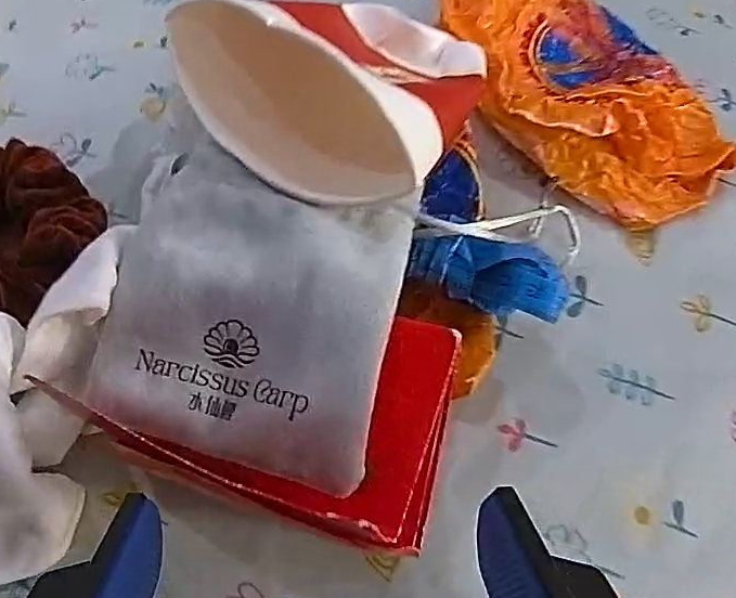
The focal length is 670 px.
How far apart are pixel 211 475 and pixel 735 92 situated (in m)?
0.267

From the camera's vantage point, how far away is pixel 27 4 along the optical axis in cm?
30.7

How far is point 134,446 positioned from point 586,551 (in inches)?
4.92

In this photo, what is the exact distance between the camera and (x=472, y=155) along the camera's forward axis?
0.757 ft

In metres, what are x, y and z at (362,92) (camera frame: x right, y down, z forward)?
(-0.001, -0.048, 0.153)

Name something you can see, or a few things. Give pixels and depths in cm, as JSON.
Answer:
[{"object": "orange wrapper", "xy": [588, 101], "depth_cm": 22.3}, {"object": "white pouch", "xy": [250, 327], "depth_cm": 16.3}, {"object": "red packet", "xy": [403, 459], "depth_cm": 15.2}, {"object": "paper cup", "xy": [304, 101], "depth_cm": 16.3}]

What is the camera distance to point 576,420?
0.621 feet

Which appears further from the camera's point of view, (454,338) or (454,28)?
(454,28)

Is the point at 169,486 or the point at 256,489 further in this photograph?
the point at 169,486

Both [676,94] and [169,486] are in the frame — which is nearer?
[169,486]

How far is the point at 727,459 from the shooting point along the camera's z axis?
0.181m

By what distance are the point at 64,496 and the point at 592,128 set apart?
7.97 inches

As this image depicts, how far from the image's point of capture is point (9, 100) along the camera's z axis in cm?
26.8

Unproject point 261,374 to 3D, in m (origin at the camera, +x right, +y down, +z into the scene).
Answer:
(-0.025, 0.018, 0.159)

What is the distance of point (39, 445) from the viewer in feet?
0.551

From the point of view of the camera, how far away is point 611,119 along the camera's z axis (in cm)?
21.8

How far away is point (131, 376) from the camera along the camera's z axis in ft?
0.536

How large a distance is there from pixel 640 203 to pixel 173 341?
163 mm
